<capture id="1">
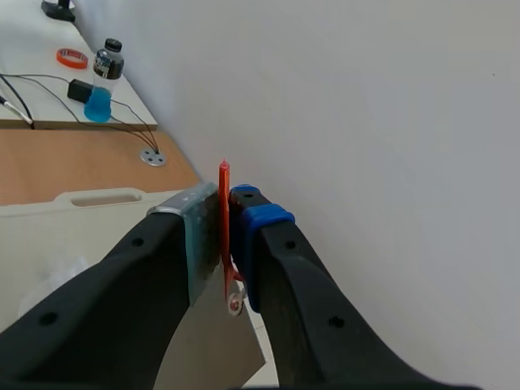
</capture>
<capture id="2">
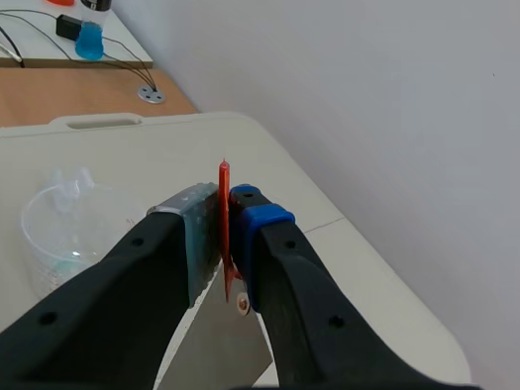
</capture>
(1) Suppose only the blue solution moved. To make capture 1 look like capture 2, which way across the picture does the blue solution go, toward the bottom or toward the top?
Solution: toward the top
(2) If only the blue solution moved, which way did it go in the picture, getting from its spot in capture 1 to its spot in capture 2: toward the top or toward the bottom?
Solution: toward the top
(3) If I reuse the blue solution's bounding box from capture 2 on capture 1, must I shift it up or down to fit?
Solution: down
